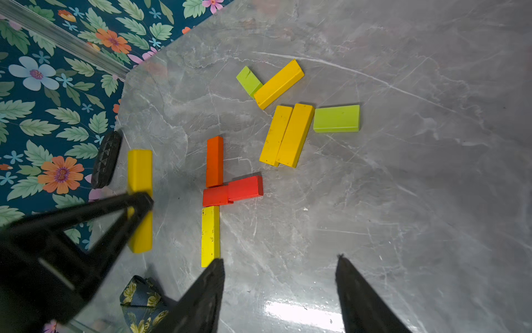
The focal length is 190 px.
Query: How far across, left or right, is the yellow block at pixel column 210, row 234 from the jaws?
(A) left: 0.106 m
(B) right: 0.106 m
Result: (A)
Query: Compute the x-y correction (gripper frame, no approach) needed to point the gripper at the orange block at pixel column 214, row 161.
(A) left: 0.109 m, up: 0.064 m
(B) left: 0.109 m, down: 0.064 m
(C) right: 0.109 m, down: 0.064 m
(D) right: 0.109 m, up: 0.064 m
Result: (B)
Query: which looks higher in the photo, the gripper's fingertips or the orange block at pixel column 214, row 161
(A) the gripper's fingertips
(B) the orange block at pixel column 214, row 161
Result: (B)
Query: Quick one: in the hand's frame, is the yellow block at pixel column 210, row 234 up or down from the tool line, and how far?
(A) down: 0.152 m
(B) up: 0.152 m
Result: (A)
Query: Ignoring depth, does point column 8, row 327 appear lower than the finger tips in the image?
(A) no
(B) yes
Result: (B)
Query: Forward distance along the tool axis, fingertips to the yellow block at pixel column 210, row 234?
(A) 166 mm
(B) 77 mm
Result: (A)
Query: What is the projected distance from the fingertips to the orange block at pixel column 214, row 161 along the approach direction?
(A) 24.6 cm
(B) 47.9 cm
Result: (A)
